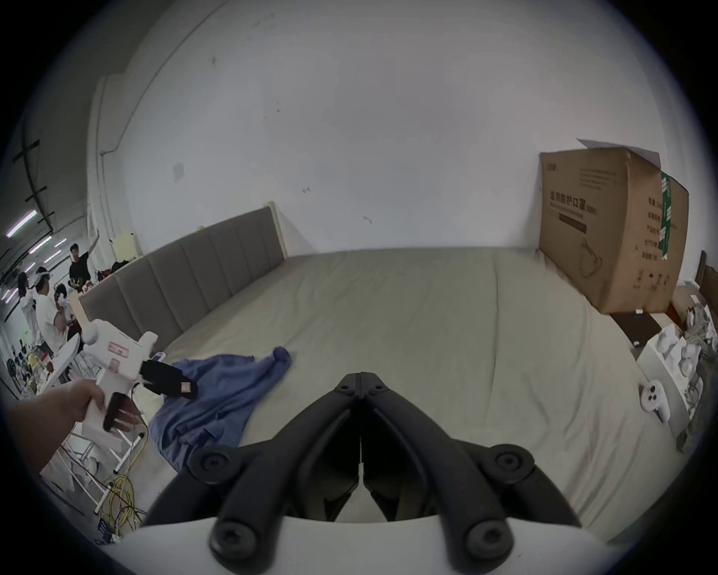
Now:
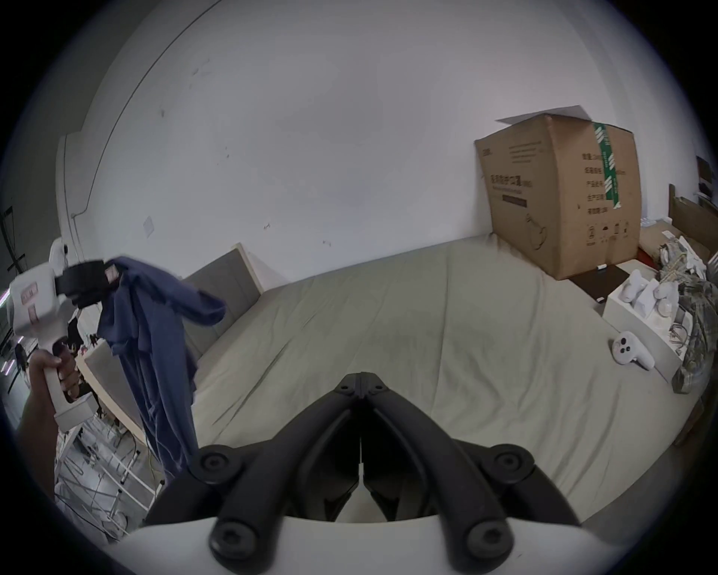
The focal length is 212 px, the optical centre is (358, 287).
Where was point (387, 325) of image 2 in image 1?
[433, 321]
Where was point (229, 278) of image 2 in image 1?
[255, 235]
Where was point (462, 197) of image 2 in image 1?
[517, 206]
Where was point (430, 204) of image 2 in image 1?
[485, 204]
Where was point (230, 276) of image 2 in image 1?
[256, 234]
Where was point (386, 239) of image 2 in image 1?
[432, 230]
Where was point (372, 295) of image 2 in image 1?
[414, 284]
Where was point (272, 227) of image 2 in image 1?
[312, 191]
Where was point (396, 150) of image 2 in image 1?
[462, 141]
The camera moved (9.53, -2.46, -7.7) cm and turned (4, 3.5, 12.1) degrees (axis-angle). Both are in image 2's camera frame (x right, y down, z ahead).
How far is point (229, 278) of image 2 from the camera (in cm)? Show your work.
Same point in image 1: (255, 235)
Lens distortion: too large to triangulate
Estimated depth ≈ 112.2 cm
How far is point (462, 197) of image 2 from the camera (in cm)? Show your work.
Same point in image 1: (517, 206)
Lens distortion: too large to triangulate
Estimated depth ≈ 95.1 cm
